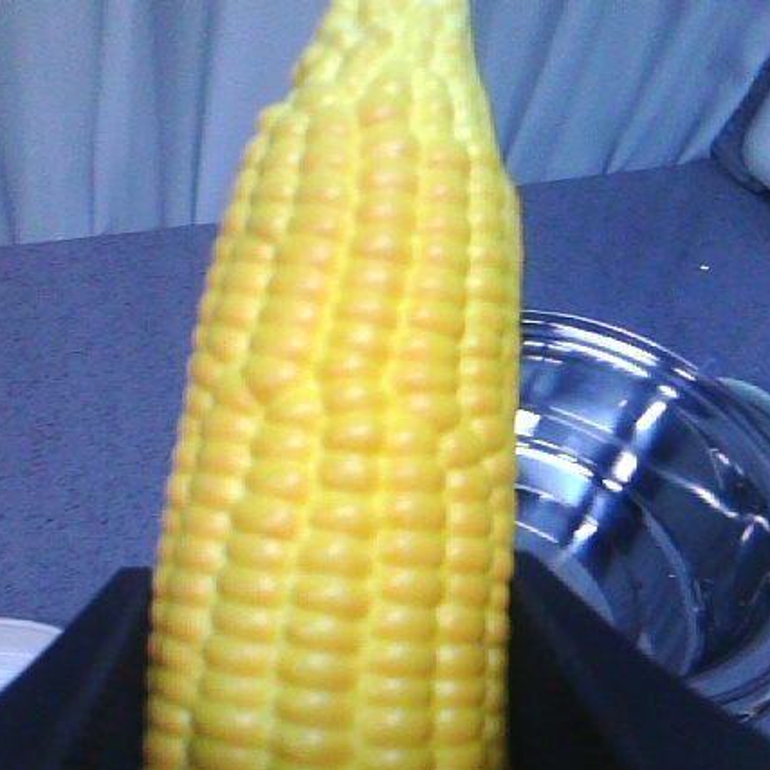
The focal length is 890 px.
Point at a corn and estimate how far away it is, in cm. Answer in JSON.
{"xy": [329, 648], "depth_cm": 9.1}
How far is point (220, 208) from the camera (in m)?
0.731
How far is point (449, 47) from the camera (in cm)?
10.5
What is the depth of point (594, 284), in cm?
76.5
